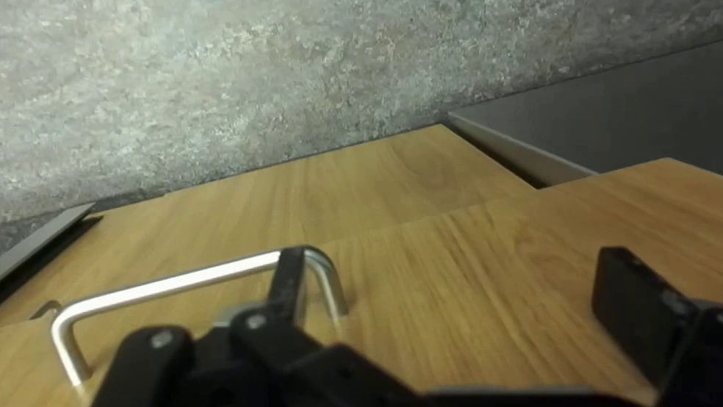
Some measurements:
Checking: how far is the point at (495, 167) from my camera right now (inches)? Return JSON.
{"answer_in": 21.9}
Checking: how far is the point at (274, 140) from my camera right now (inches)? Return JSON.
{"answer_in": 36.6}
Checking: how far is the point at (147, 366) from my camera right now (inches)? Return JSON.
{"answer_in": 3.9}
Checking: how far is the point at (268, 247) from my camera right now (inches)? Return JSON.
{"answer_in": 19.7}
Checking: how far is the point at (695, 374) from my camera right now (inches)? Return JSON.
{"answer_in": 3.7}
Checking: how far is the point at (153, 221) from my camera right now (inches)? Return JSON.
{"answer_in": 27.5}
